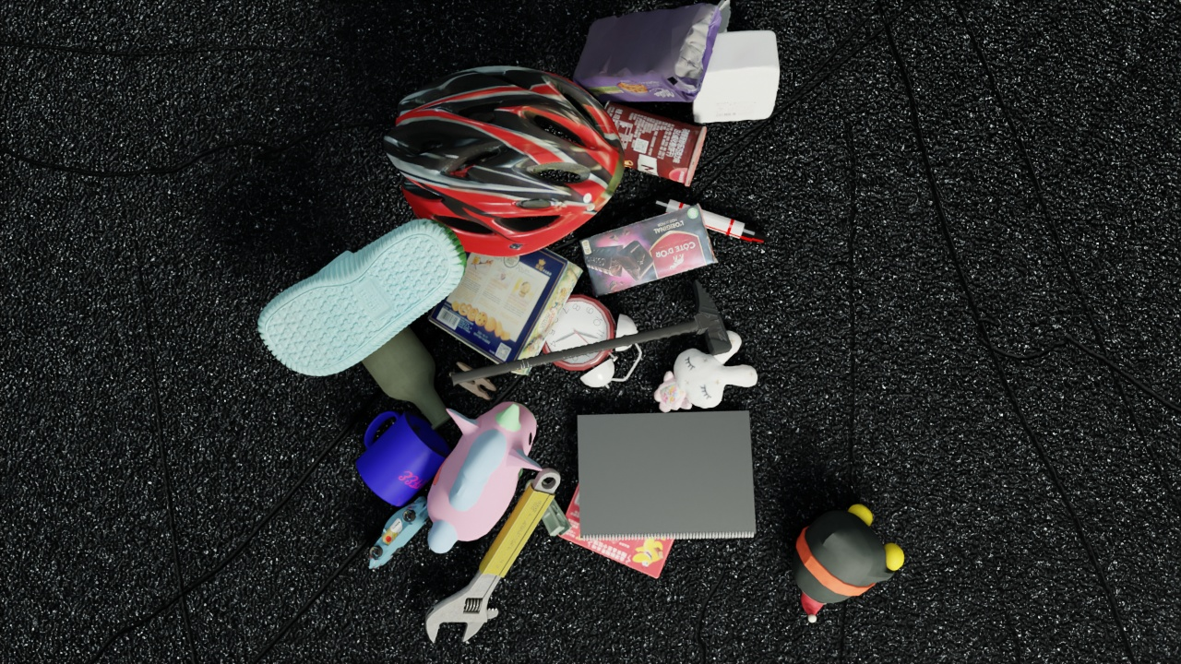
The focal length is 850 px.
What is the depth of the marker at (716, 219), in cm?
102.1
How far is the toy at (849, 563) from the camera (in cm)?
97.7
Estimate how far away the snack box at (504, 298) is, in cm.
100.7
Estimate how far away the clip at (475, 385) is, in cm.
104.7
